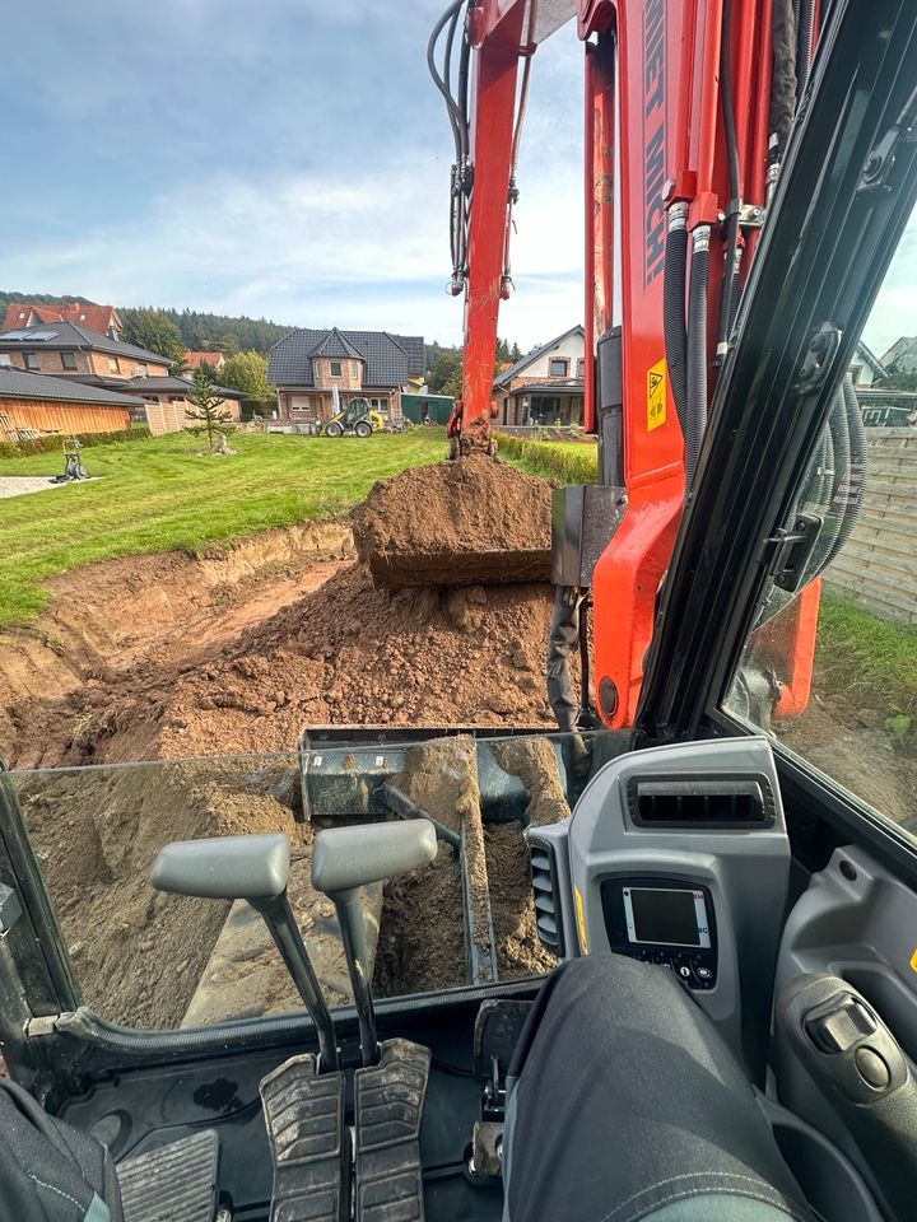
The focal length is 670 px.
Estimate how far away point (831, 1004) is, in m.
0.659
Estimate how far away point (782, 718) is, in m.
0.866
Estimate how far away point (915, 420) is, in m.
0.696
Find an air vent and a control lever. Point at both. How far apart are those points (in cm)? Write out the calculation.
Air vent: at (701, 802), depth: about 80.5 cm
Control lever: at (345, 882), depth: about 76.2 cm
Difference across the image: about 42.6 cm
Depth difference = 80.5 - 76.2 = 4.3 cm
Straight-line distance = sqrt(difference across the image^2 + depth difference^2) = sqrt(42.6^2 + 4.3^2) = 42.8 cm
